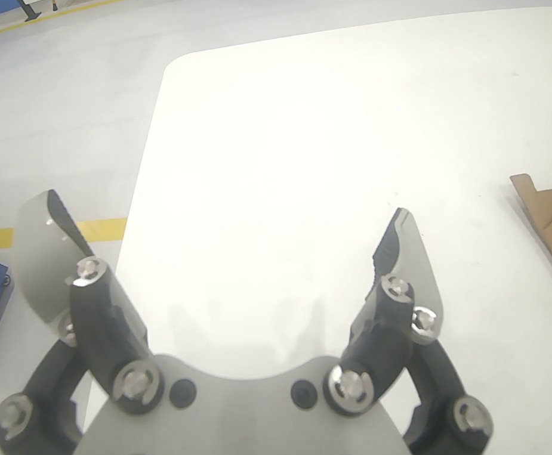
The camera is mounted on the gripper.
From the camera, how far is pixel [93, 219]?
1.23 m
From the camera, how far is pixel [152, 266]?
0.29 m
From the camera, how far is pixel [243, 2]?
2.04 m
From the camera, how far is pixel [118, 79]?
1.75 m
From the camera, how far is pixel [3, 45]?
2.30 m
From the camera, how far is pixel [123, 165]?
1.37 m
What depth would a depth sensor at the camera report for pixel [461, 223]?
0.29 m
